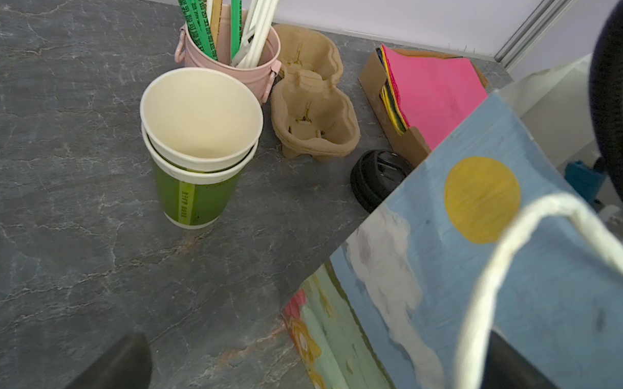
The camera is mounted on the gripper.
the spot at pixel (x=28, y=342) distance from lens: 10.1 inches
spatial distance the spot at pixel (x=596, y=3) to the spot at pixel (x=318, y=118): 24.7 inches
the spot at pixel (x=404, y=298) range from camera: 7.4 inches
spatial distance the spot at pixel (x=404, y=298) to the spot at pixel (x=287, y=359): 6.6 inches
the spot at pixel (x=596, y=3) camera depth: 25.5 inches
